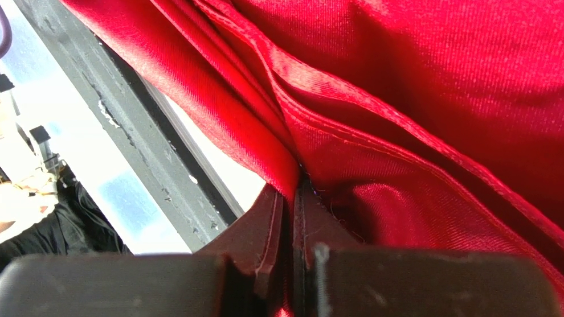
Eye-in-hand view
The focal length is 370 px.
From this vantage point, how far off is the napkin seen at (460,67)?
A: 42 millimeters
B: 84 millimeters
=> B
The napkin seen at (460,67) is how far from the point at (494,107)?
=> 13 millimeters.
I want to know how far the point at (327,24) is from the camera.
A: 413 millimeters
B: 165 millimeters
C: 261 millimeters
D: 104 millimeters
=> D
